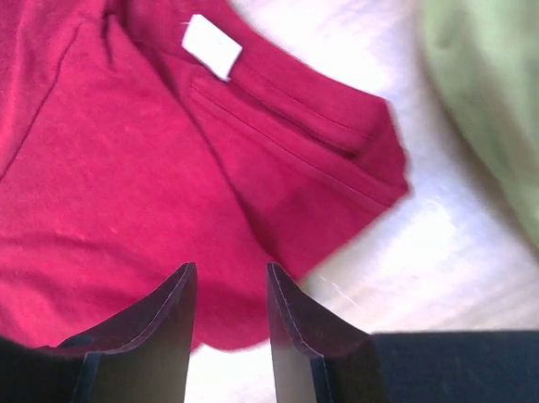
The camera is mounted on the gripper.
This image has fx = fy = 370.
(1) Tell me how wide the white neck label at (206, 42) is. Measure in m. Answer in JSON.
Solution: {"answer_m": 0.017}
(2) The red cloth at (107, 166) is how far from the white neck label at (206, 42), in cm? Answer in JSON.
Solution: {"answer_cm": 8.4}
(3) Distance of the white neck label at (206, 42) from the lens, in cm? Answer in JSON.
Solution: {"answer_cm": 18.0}
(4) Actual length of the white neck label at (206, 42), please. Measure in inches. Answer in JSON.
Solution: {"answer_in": 1.1}
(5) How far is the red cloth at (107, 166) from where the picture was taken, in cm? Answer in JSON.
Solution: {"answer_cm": 19.9}
